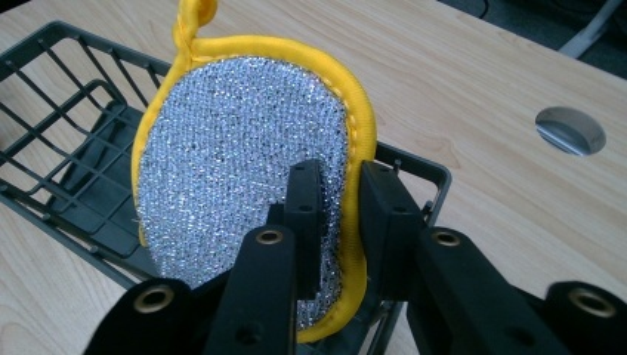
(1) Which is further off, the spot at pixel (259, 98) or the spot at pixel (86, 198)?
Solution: The spot at pixel (86, 198).
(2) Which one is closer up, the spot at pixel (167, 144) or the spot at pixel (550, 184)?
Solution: The spot at pixel (167, 144).
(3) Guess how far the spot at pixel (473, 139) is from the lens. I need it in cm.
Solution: 25.2 centimeters.
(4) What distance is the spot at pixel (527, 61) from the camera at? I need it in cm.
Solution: 29.5 centimeters.
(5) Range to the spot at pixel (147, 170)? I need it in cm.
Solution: 11.5 centimeters.
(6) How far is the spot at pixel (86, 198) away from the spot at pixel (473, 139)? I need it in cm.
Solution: 28.2 centimeters.
